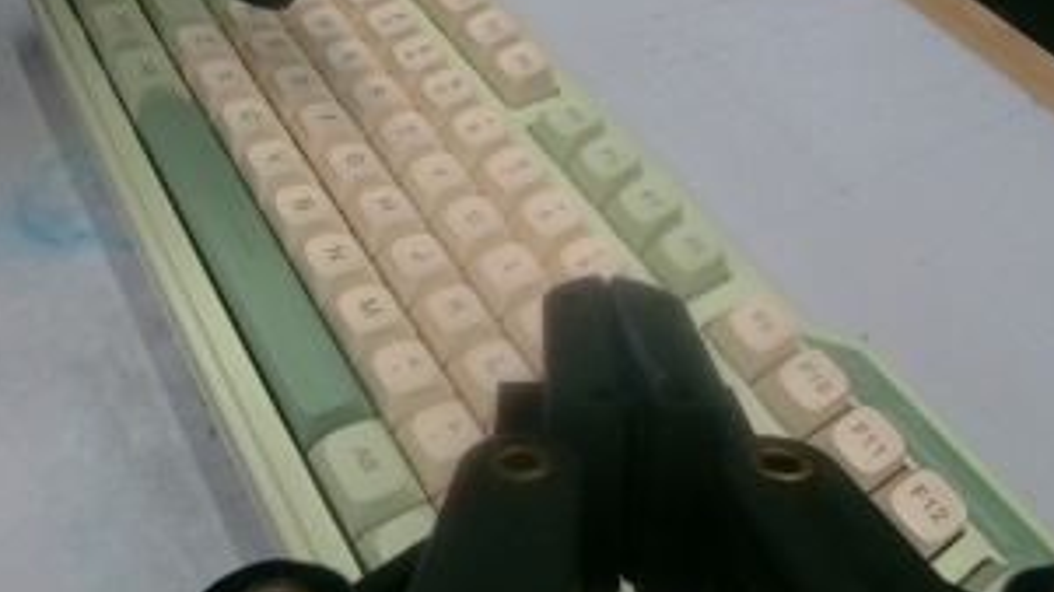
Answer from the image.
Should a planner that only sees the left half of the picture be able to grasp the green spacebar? yes
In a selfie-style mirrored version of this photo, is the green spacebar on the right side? yes
